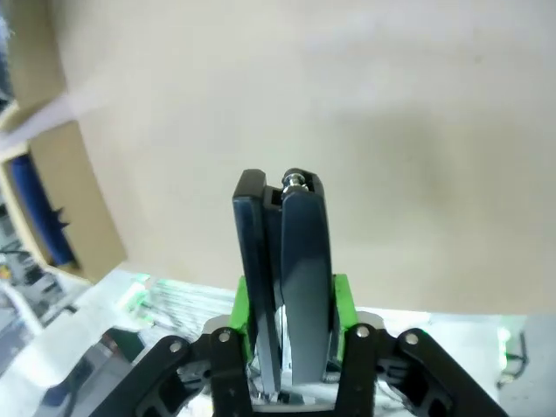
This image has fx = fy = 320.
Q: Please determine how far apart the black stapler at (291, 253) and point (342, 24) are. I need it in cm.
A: 19.8 cm
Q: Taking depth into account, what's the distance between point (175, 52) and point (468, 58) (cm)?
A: 26.9 cm
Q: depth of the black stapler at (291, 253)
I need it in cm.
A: 11.5 cm
